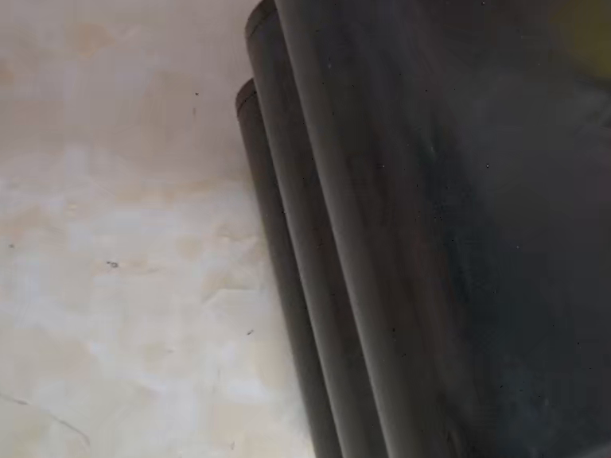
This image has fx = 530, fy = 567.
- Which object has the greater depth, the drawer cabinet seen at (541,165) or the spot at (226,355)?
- The spot at (226,355).
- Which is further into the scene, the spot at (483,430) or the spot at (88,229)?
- The spot at (88,229).
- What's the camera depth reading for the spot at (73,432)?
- 27.6 centimetres.
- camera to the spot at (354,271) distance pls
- 16.8 centimetres.
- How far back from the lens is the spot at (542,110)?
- 15.9 centimetres.
